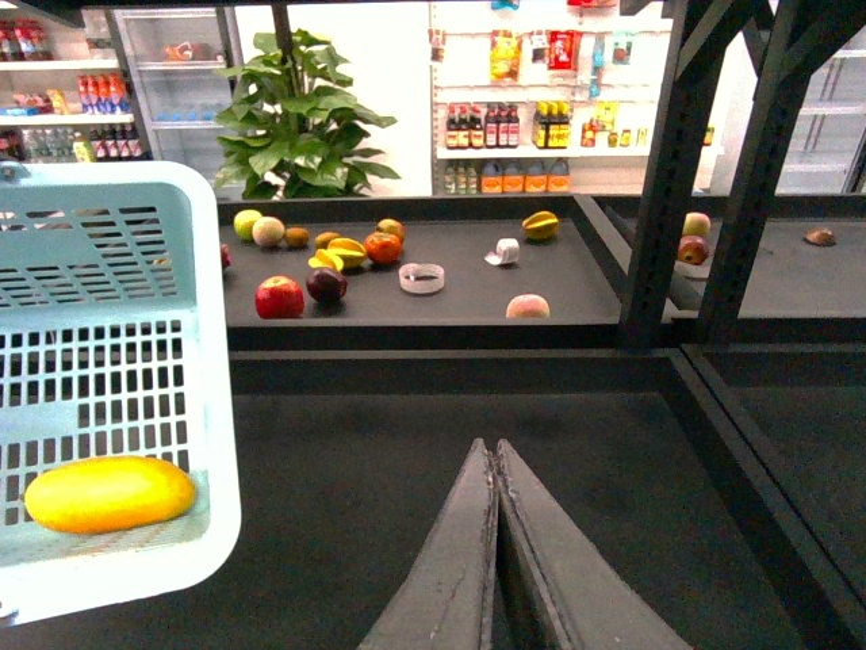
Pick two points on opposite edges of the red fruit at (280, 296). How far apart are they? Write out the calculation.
Actual size ≈ 8.8 cm
Edges: (254, 298), (302, 296)
Size in the image = √((302 - 254)² + (298 - 296)²) = 48 px
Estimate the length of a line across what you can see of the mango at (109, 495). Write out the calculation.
Actual size ≈ 6.0 cm
Edges: (104, 456), (114, 530)
Size in the image = √((114 - 104)² + (530 - 456)²) = 75 px
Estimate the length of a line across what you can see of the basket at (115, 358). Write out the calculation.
Actual size ≈ 28.8 cm
Edges: (120, 163), (120, 601)
Size in the image = 601 - 163 = 438 px
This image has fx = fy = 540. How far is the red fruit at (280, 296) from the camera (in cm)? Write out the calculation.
Depth = focal length · actual size / size in the image = 540 · 8.8 / 48 = 99.0 cm
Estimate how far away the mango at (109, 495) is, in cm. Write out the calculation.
Depth = focal length · actual size / size in the image = 540 · 6.0 / 75 = 43.2 cm
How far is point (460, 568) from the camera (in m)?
0.066
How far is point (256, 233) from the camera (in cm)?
143.1
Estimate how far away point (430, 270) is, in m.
1.191
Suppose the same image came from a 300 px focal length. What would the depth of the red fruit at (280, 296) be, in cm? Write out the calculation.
Depth = focal length · actual size / size in the image = 300 · 8.8 / 48 = 55.0 cm
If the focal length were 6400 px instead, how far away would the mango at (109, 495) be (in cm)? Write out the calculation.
Depth = focal length · actual size / size in the image = 6400 · 6.0 / 75 = 512.0 cm
